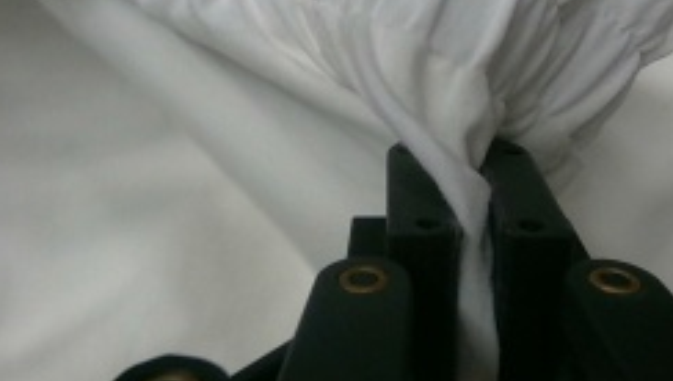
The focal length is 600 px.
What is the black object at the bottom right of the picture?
It is part of your gripper.
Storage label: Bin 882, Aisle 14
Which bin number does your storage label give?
Bin 882
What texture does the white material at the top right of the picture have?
Gathered, wrinkled folds
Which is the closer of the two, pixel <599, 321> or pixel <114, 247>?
Pixel <599, 321>.
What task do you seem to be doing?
Gripping and handling a cloth
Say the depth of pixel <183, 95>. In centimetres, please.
15.1 cm.
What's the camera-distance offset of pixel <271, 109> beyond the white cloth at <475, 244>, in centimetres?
5.6 cm.
